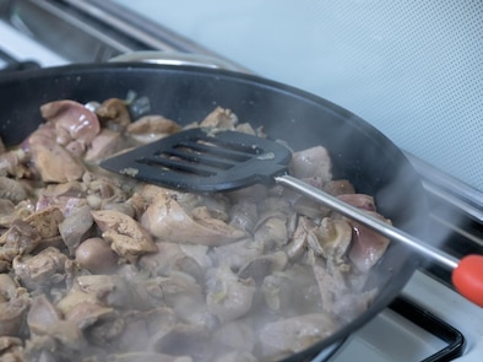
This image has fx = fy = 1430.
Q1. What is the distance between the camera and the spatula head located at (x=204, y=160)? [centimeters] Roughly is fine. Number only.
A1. 74

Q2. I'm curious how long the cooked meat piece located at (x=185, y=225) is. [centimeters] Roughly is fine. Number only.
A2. 5

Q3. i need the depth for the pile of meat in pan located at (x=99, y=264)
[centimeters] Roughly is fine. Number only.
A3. 70

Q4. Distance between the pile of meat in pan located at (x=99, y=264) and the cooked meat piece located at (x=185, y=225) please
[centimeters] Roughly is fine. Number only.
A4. 5

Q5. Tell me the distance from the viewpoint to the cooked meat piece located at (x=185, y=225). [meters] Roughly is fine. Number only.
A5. 0.70

